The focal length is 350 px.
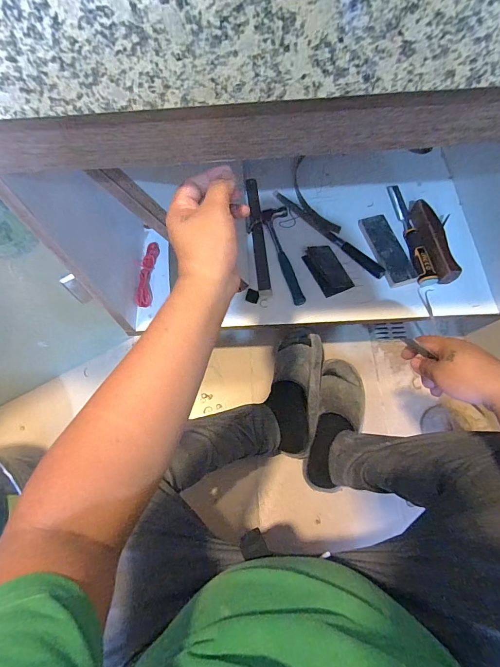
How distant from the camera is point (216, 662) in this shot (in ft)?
0.811

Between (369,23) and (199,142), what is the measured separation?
6.62 inches

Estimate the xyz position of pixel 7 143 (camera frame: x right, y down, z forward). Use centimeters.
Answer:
(-22.4, -17.6, 32.4)

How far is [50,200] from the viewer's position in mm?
444

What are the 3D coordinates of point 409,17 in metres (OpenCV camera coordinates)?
(0.100, -0.199, 0.221)

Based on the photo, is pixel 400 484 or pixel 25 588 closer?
pixel 25 588

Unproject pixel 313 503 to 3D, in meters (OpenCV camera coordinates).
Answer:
(0.134, 0.358, 0.739)

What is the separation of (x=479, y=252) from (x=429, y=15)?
686 millimetres

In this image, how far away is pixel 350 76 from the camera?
0.252 meters

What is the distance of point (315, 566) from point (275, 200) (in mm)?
755

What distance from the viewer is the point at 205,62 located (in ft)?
0.786

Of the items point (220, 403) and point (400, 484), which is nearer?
point (400, 484)

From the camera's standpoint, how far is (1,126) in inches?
12.23

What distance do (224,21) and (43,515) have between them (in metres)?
0.349

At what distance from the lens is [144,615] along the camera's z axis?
1.425 feet

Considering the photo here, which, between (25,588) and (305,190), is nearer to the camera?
(25,588)

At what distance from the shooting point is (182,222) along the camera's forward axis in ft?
1.081

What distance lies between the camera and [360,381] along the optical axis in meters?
0.822

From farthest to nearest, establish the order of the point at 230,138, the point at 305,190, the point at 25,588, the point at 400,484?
the point at 305,190, the point at 400,484, the point at 230,138, the point at 25,588

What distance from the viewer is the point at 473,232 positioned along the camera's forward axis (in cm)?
77.5

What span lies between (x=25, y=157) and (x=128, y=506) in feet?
1.095

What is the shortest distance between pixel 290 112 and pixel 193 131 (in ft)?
0.293

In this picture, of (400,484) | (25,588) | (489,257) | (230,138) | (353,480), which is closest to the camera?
(25,588)
